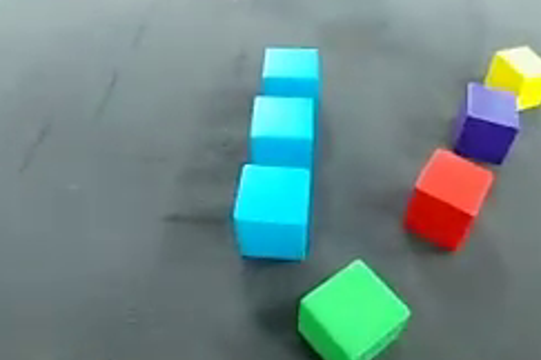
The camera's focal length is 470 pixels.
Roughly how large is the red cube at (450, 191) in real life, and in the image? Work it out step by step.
True span ≈ 4.1 cm
Endpoints: (427, 238), (466, 160)
Span in pixels = sqrt((466 - 427)^2 + (238 - 160)^2) = 87 px
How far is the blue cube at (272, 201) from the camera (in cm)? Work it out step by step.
True span ≈ 4.1 cm
Endpoints: (269, 259), (274, 168)
Span in pixels = sqrt((274 - 269)^2 + (259 - 168)^2) = 91 px
Depth = focal length * true span / span in pixels = 470 * 4.1 / 91 = 21.2 cm
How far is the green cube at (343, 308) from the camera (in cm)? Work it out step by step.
True span ≈ 3.4 cm
Endpoints: (322, 284), (382, 353)
Span in pixels = sqrt((382 - 322)^2 + (353 - 284)^2) = 91 px
Depth = focal length * true span / span in pixels = 470 * 3.4 / 91 = 17.6 cm
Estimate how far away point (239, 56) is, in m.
0.308
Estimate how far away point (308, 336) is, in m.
0.182
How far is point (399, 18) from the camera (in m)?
0.342
